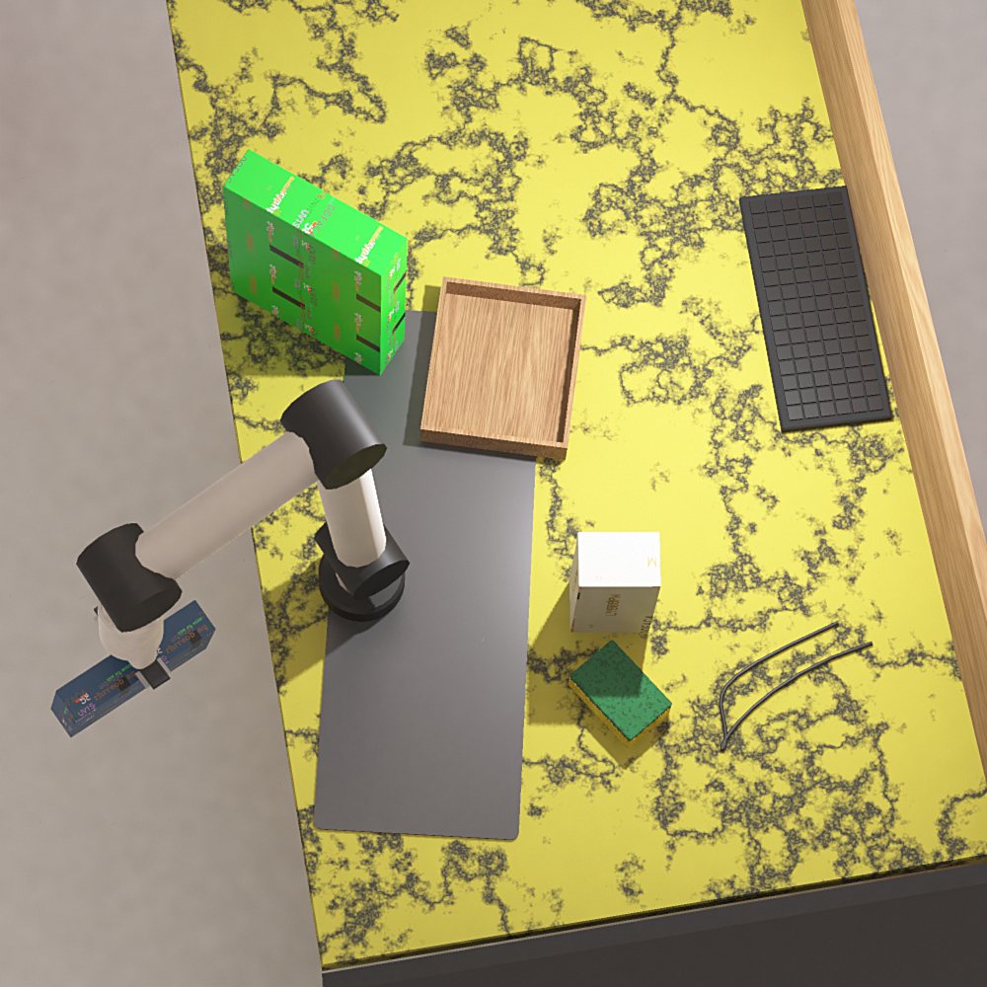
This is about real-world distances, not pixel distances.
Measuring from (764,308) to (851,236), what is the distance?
143 millimetres

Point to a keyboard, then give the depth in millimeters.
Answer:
(814, 309), 3825 millimeters

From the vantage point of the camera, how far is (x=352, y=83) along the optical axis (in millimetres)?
3926

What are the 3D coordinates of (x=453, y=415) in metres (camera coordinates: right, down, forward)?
(-0.046, -0.091, 3.773)

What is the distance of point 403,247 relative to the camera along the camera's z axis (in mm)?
3550

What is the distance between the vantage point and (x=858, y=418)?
3.782 meters

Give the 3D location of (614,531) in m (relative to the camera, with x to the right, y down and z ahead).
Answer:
(0.139, 0.044, 3.736)

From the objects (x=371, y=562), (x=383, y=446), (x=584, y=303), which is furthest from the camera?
(x=584, y=303)

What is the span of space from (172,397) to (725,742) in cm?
131.6

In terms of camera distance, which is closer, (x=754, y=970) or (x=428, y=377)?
(x=754, y=970)

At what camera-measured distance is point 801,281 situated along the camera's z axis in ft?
12.589

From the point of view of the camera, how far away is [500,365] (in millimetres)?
3797

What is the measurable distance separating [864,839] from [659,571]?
1.260 feet

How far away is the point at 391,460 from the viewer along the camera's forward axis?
147.76 inches

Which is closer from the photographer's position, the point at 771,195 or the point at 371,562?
the point at 371,562

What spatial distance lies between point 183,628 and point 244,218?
18.65 inches

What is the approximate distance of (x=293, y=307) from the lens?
3755mm

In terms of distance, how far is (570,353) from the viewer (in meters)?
3.805
